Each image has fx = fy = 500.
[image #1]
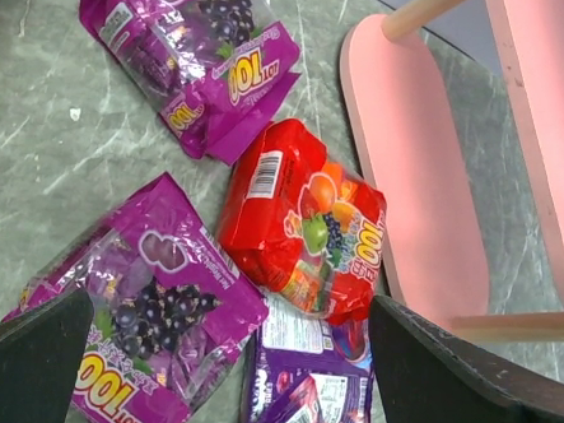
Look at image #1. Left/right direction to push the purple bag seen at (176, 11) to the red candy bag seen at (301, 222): right.
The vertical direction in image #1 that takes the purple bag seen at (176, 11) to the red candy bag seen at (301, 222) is down.
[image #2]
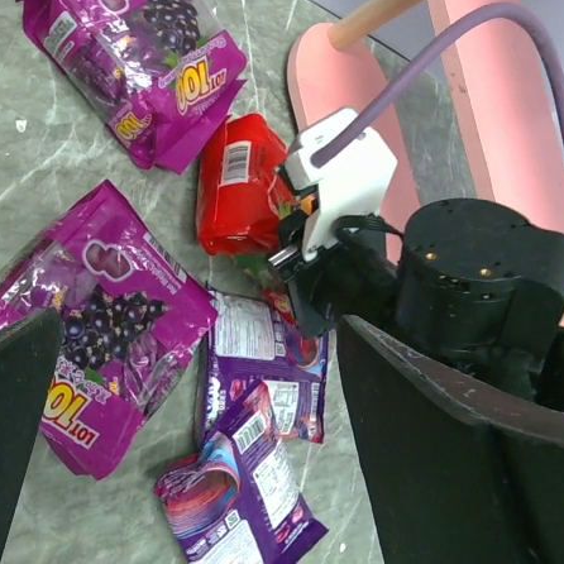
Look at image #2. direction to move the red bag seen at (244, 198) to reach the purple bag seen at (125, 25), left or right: left
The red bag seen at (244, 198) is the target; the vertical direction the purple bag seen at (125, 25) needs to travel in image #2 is down.
